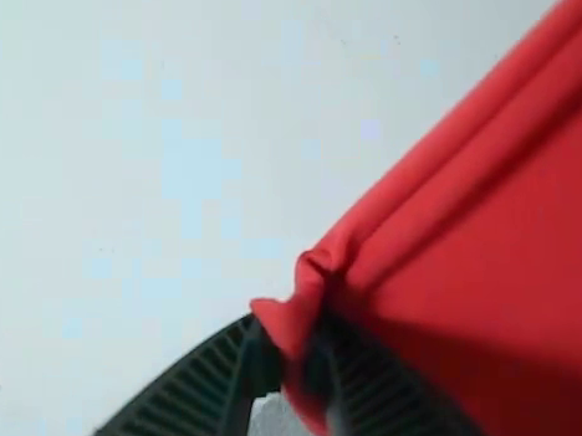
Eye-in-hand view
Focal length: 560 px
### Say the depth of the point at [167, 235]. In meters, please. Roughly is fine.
It's 0.39m away.

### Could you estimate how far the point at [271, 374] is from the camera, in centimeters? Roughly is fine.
Roughly 12cm.

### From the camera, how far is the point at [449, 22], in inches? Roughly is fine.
13in from the camera.

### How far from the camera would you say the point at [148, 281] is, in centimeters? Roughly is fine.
Somewhere near 41cm.

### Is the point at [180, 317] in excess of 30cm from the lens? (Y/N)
Y

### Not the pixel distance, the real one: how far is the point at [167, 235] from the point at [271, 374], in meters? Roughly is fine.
0.28m

